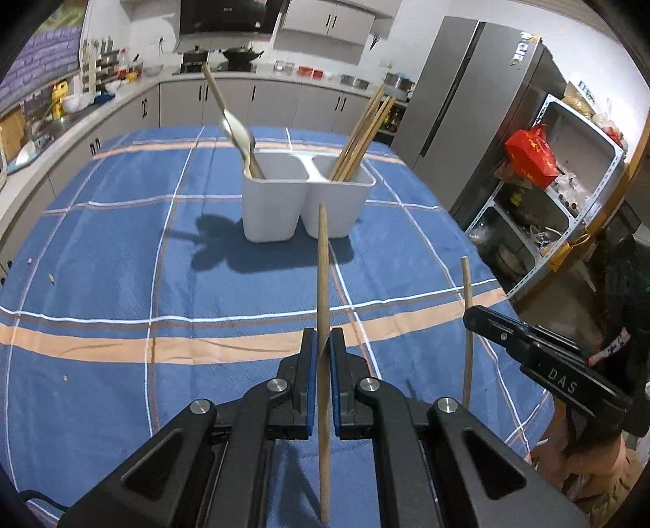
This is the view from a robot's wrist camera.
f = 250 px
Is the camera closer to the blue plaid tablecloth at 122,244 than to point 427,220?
Yes.
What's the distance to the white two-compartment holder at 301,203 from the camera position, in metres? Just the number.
0.272
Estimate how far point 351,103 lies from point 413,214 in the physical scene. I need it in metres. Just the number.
2.008
